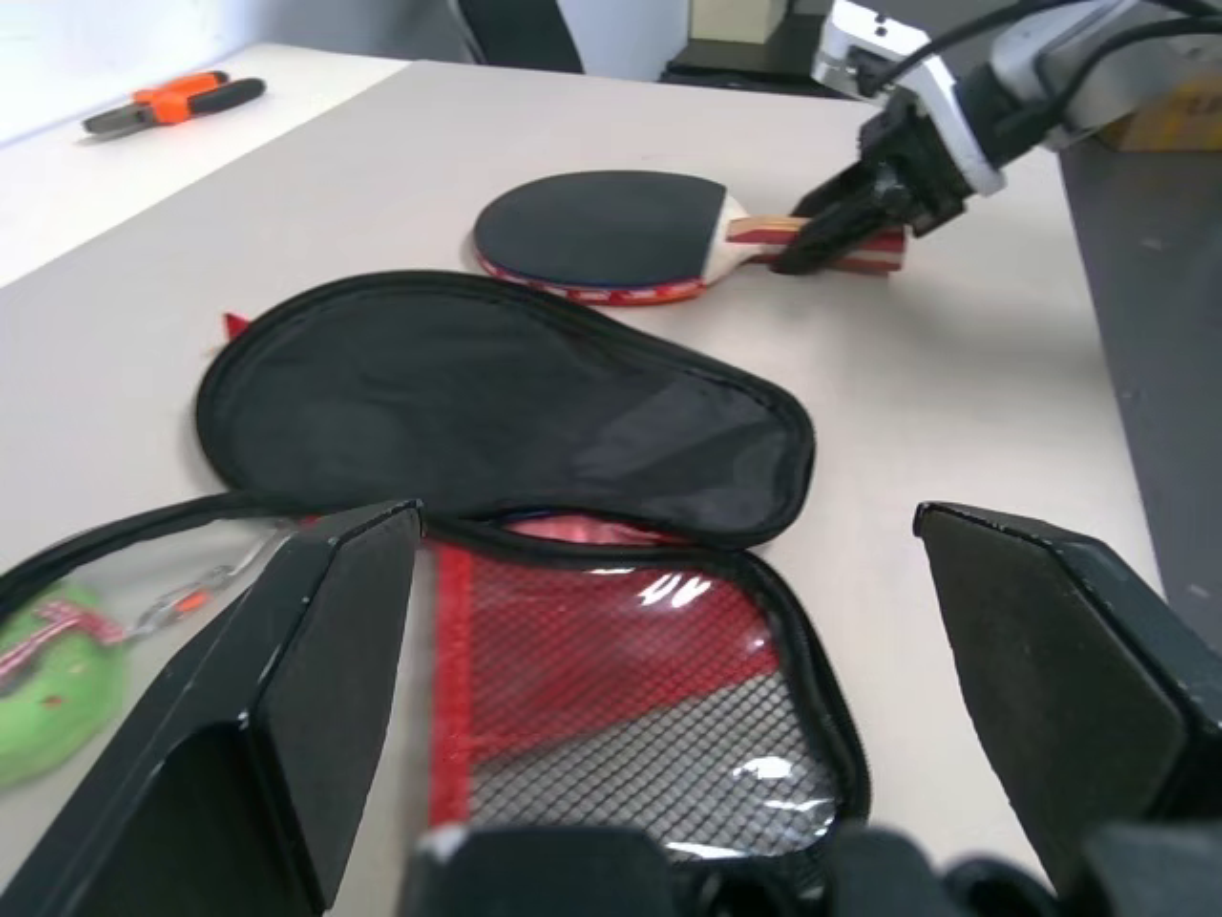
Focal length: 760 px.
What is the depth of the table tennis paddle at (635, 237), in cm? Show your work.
True span ≈ 18.7 cm
Edge pixels: (474, 237), (791, 237)
Span in the image = 791 - 474 = 317 px
Depth = focal length · true span / span in the image = 760 · 18.7 / 317 = 44.8 cm
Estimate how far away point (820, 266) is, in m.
0.42
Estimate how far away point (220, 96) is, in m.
0.68
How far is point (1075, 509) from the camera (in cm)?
29.0
